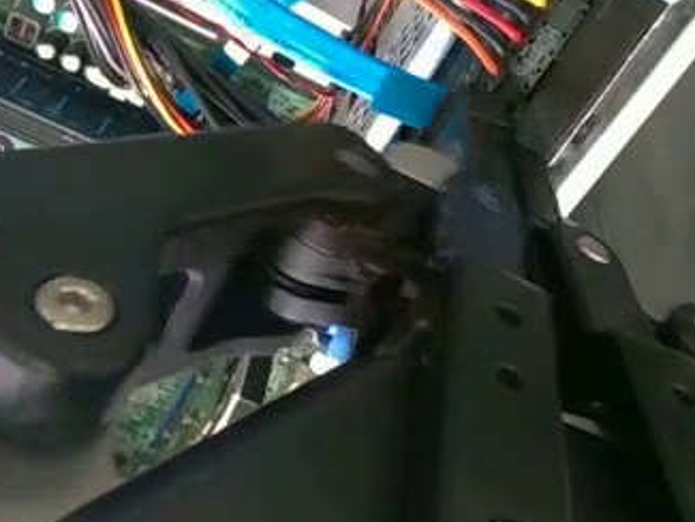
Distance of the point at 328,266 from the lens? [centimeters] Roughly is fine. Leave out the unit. 11
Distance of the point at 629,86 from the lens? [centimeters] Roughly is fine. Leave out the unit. 16
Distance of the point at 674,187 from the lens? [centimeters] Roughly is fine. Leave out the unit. 24
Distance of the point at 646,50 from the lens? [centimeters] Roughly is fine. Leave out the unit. 15
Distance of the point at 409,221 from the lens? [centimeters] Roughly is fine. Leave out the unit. 11
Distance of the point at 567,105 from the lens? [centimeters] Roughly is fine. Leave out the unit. 16
